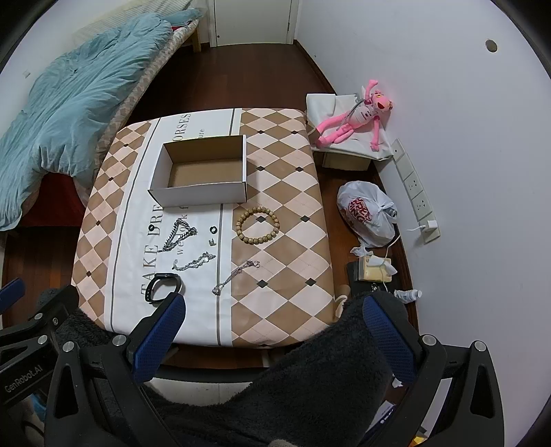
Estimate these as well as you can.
**Question:** Pixel (258, 386) nearer to the lens than pixel (186, 71)? True or false?
**Answer:** true

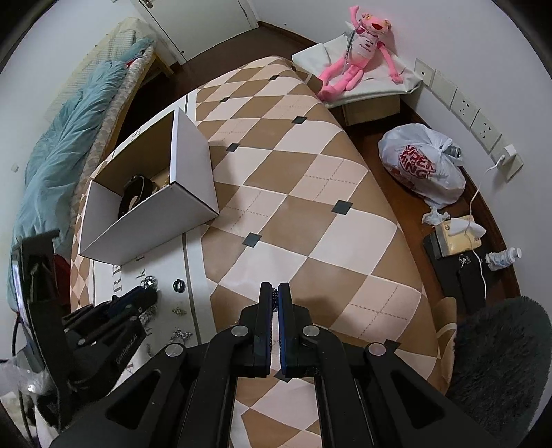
**Question:** Pixel (441, 200) nearer to the lens than pixel (317, 67)? True or false?
**Answer:** true

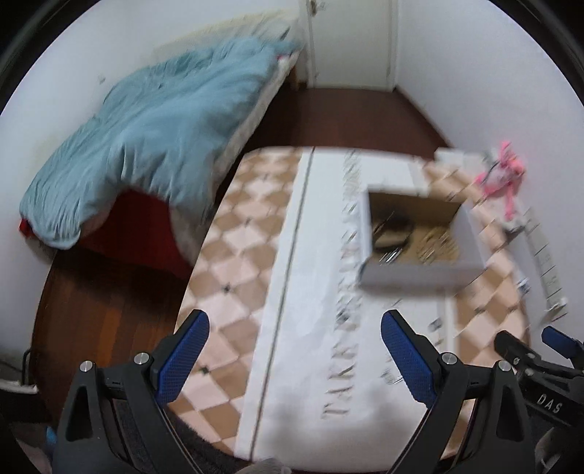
**Question:** Pixel (307, 88) nearer to the lens than pixel (292, 144)? True or false?
**Answer:** false

